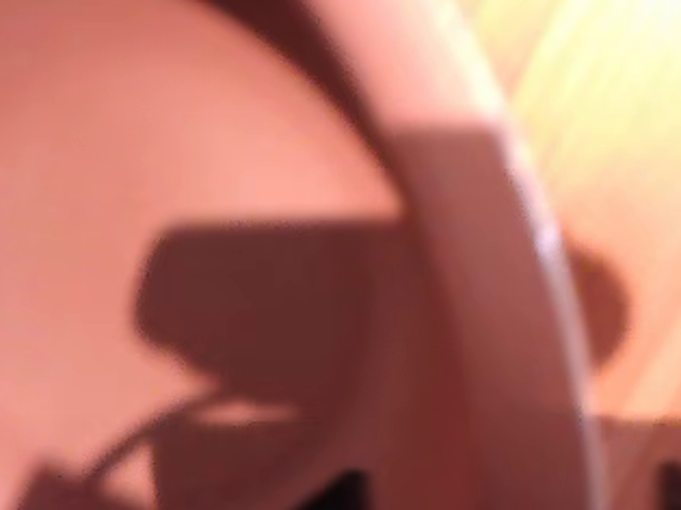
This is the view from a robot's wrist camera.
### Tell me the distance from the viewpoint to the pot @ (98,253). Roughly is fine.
18 centimetres

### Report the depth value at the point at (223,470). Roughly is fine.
19 centimetres

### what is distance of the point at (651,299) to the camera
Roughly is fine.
18 centimetres

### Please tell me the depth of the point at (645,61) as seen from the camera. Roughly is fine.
18 centimetres

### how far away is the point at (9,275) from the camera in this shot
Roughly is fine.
19 centimetres

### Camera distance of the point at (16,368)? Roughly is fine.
19 centimetres

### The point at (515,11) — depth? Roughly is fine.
18 centimetres

